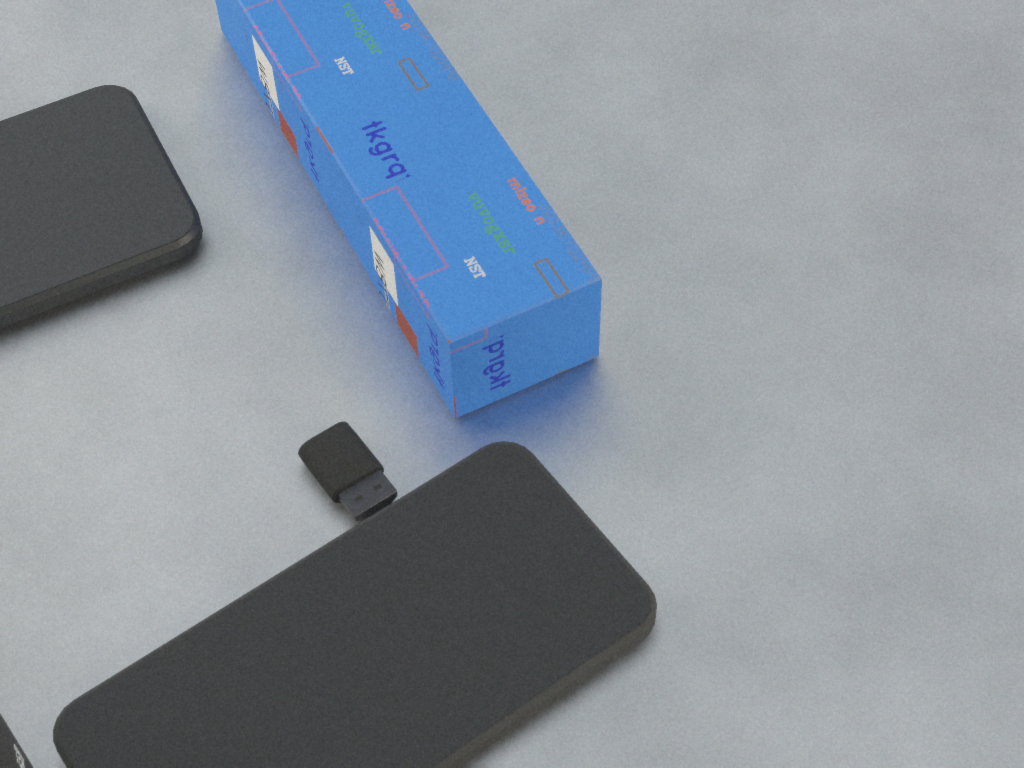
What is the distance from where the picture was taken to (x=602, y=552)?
471 mm

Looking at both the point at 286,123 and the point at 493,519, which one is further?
the point at 286,123

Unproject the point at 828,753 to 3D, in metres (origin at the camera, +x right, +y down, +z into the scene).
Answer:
(0.081, 0.094, 0.446)

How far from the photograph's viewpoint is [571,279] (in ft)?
1.596

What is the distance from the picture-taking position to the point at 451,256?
19.36 inches

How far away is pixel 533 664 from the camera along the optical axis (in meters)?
0.453

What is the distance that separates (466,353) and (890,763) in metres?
0.156

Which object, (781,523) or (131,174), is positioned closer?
(781,523)

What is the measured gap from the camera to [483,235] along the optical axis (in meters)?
0.496

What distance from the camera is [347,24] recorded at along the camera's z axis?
54.6 cm

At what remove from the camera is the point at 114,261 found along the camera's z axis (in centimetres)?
53.1

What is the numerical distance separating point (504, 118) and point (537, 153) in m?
0.019

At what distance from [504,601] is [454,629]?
0.015m

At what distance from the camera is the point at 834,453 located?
1.633 feet

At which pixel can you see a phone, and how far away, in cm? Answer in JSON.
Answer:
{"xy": [385, 638], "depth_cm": 45.7}

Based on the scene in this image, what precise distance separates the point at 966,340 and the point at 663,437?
9.8 centimetres

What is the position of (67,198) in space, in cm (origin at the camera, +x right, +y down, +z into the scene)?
(-13.9, -5.8, 54.6)

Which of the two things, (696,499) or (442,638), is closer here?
(442,638)
